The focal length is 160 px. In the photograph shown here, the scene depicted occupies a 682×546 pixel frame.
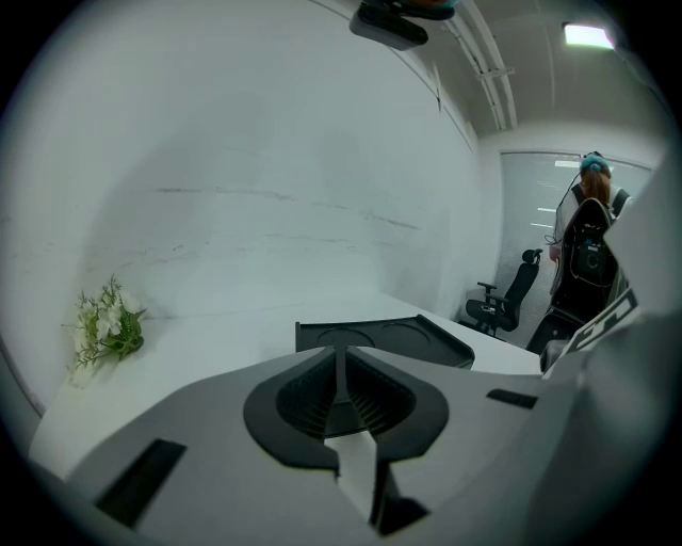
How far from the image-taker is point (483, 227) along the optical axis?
169.6cm

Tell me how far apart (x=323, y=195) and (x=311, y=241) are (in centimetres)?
13.6

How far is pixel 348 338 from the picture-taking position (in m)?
0.216

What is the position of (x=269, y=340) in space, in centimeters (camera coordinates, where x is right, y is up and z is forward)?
(-14.1, -13.5, 28.5)

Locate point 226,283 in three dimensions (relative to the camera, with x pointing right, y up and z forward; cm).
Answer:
(-26.9, -2.7, 33.1)

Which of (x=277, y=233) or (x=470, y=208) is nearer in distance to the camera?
(x=277, y=233)

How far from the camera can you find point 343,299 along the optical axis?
536 mm

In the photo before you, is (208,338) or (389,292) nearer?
(208,338)

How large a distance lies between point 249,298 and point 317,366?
0.360 metres

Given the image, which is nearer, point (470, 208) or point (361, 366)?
point (361, 366)

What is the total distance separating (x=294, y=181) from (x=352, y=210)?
20.1 cm

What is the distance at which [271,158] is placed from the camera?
0.326 meters

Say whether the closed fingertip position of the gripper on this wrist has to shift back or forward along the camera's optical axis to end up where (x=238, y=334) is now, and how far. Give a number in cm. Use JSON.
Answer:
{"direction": "forward", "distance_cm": 17.3}

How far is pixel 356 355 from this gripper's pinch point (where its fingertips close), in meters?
0.017

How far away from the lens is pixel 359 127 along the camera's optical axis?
44.4 cm

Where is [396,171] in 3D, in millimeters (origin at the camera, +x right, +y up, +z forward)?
(231, 419, 588)

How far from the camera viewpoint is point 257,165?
31.3 cm

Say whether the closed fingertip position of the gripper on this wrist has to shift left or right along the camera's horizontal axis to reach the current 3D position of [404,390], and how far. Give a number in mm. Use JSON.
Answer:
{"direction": "right", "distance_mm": 20}

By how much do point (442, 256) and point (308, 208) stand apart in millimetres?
998

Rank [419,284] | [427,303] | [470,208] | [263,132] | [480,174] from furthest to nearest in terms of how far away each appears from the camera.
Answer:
[480,174] → [470,208] → [427,303] → [419,284] → [263,132]

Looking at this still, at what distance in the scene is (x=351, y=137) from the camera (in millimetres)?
436

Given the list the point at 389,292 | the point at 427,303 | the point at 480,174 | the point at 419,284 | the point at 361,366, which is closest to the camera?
the point at 361,366

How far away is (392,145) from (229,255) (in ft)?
2.322

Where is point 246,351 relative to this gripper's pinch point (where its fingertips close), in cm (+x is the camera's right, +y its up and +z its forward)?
(-17.6, -8.8, 13.5)

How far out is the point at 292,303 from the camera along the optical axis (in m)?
0.446

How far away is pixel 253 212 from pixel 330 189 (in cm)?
22.7

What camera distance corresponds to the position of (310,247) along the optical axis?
443 millimetres
